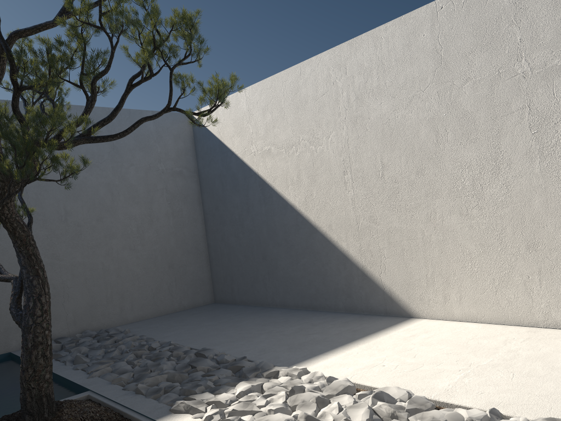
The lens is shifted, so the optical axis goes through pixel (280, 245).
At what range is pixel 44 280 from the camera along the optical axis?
2815 millimetres

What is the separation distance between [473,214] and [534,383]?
174 cm

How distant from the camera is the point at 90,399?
11.2 feet

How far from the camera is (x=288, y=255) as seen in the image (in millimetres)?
5795

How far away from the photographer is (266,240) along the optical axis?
6.06 metres

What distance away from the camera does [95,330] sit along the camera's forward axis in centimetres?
591

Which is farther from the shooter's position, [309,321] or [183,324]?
[183,324]

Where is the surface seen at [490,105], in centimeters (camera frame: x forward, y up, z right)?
(386, 112, 167)

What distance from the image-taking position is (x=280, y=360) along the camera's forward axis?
12.2 ft

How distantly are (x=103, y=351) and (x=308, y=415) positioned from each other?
2853 millimetres

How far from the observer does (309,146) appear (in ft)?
17.5

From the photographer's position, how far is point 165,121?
263 inches

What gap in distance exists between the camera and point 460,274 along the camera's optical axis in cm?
422

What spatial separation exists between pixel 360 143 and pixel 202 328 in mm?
2584

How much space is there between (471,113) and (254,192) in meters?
2.89

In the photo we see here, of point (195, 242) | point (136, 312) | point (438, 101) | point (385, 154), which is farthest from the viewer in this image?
point (195, 242)

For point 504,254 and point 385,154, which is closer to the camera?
point 504,254

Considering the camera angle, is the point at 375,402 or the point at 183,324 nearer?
the point at 375,402

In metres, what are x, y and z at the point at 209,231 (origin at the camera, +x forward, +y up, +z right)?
(6.97, 0.20, -1.03)

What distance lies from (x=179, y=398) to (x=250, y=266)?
3.33 m

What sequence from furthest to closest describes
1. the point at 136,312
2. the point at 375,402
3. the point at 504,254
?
the point at 136,312, the point at 504,254, the point at 375,402

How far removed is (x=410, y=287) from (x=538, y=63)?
84.1 inches

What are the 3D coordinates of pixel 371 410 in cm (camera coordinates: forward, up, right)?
(250, -85, 47)
